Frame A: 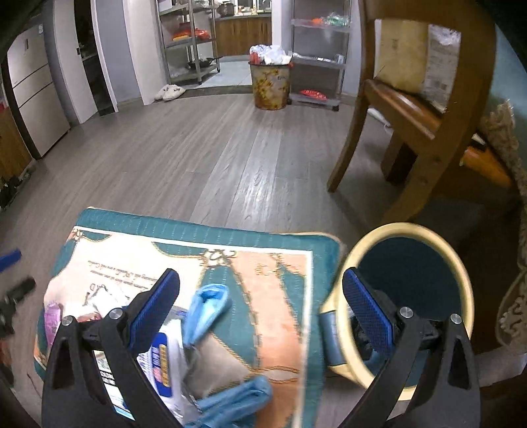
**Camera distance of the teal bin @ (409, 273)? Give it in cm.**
30.0

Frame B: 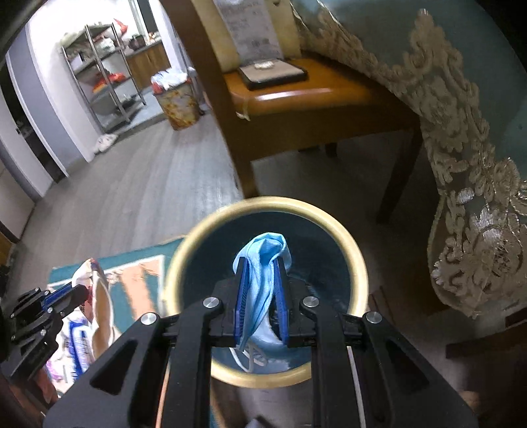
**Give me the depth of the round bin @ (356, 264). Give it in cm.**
22.3

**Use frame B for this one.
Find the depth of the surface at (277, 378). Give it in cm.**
16.2

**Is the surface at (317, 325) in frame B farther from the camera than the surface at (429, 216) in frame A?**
no

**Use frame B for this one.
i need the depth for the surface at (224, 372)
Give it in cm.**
17.2

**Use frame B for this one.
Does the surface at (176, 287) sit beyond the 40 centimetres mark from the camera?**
no

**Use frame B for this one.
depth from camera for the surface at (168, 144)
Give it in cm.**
104.2

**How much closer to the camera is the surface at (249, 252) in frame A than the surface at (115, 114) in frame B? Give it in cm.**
134.3

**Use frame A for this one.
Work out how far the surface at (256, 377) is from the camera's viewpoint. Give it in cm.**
17.5

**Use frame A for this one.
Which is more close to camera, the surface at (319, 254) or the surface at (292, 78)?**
surface at (319, 254)

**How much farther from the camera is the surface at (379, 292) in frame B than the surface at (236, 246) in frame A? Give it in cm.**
13.5

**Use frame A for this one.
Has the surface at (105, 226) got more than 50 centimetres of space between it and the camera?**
no

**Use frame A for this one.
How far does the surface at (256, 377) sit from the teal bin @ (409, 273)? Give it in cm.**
32.2

